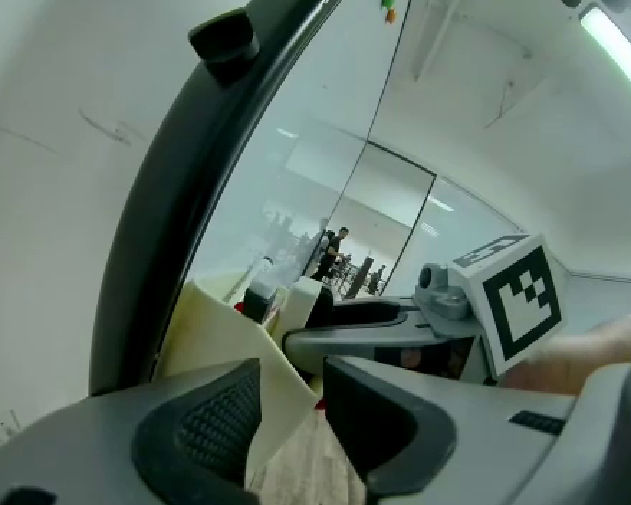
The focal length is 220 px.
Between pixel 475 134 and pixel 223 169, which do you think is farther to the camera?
pixel 475 134

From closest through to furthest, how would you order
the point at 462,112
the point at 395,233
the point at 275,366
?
1. the point at 275,366
2. the point at 462,112
3. the point at 395,233

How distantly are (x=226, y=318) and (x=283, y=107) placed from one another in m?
0.148

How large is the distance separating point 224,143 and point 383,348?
0.138m

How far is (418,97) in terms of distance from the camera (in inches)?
89.65

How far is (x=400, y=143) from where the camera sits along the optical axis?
2.354 metres

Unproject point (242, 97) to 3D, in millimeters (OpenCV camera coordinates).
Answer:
(-29, -65, 75)

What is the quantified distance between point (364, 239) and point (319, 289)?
11.422ft

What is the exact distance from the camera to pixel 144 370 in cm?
8.8

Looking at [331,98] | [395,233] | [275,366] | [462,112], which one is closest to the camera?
[275,366]

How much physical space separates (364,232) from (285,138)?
11.445 ft

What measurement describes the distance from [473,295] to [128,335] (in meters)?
0.194

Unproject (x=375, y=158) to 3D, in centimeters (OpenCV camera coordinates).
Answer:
(72.7, -110.2, 245.6)

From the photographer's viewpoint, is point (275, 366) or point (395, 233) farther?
point (395, 233)

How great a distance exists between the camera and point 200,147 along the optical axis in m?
0.074

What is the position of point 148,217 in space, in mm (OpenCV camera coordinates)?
(-68, -15, 73)

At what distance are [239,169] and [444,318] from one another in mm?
164

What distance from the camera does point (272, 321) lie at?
14.5cm

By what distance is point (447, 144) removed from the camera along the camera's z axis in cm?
229.5

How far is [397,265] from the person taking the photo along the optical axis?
2338mm

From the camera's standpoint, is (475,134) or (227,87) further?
(475,134)

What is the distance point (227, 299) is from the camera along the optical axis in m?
0.171

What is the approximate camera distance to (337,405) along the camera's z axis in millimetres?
83
